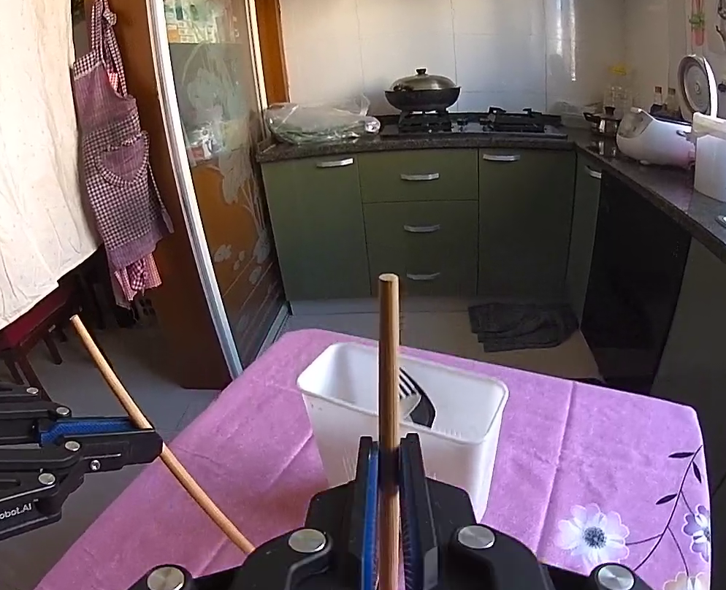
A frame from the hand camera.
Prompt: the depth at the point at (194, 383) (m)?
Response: About 1.702m from the camera.

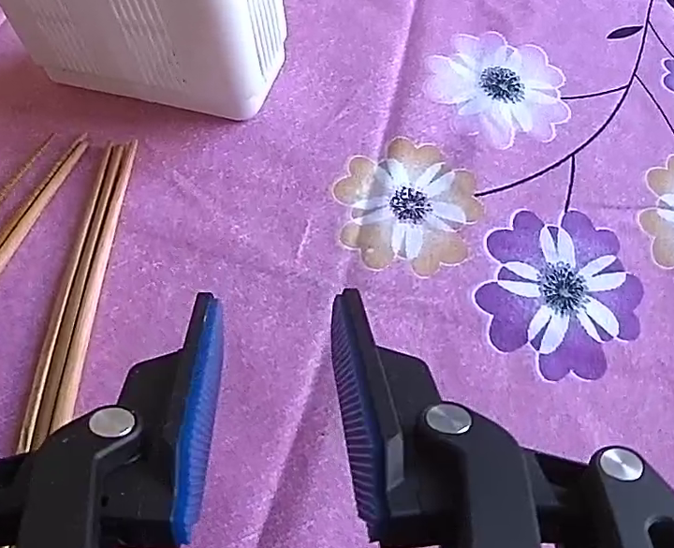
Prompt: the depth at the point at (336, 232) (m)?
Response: About 0.237m from the camera.

